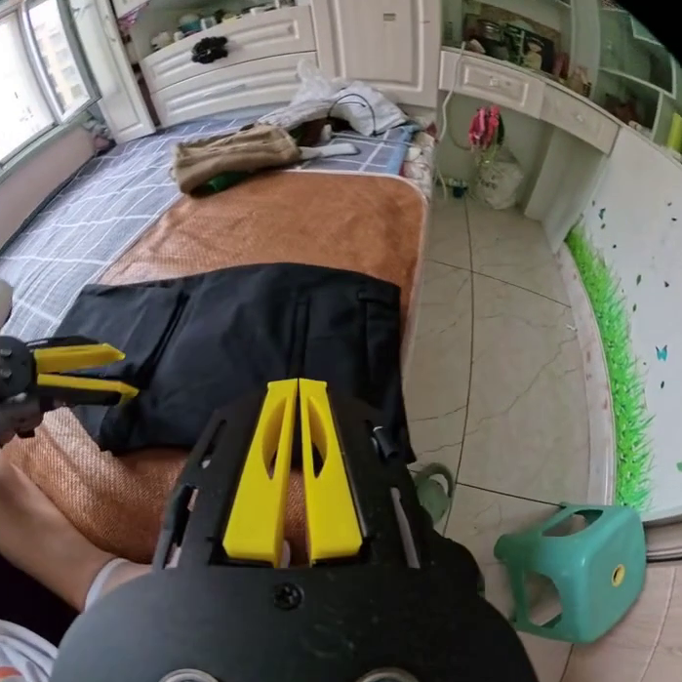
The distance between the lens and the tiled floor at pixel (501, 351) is 921 millimetres.
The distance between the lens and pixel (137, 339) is 338 millimetres.
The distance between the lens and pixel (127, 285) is 408 millimetres.
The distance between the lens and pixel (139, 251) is 496 millimetres.
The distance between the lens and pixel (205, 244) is 484 millimetres.
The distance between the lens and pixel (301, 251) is 450 millimetres.
